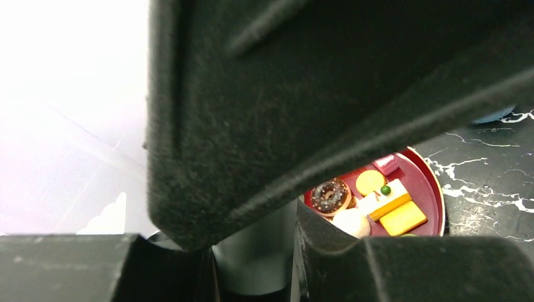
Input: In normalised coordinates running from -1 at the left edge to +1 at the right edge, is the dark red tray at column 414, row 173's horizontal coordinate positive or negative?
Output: positive
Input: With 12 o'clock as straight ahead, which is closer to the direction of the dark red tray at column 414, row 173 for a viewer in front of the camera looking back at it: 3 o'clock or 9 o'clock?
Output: 9 o'clock
